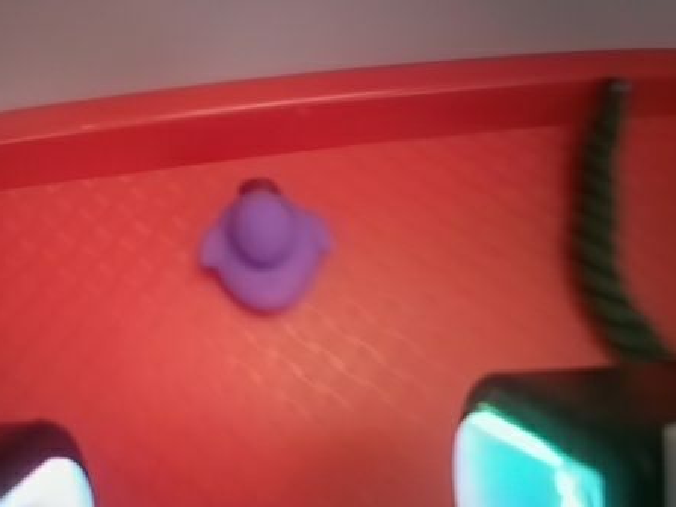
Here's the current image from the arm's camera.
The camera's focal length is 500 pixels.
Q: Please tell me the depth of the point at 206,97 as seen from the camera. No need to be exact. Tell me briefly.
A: Somewhere near 146 mm.
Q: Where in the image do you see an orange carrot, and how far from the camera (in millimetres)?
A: I don't see an orange carrot.
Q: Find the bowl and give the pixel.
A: The camera can't see the bowl from here.
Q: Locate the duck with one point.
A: 265,247
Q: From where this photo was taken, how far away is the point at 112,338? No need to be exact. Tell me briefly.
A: About 133 mm from the camera.
